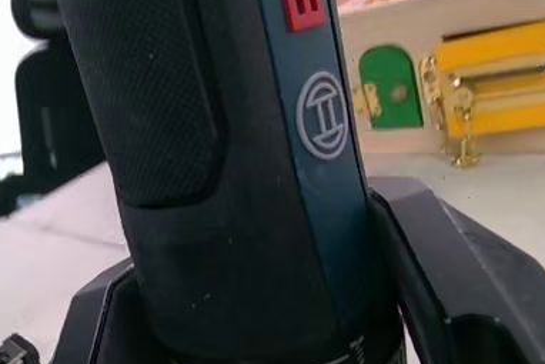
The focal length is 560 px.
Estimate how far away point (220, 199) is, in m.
0.07
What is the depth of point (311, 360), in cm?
7.1
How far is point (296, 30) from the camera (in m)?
0.06
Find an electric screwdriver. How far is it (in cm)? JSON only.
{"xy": [196, 0], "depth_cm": 6.0}
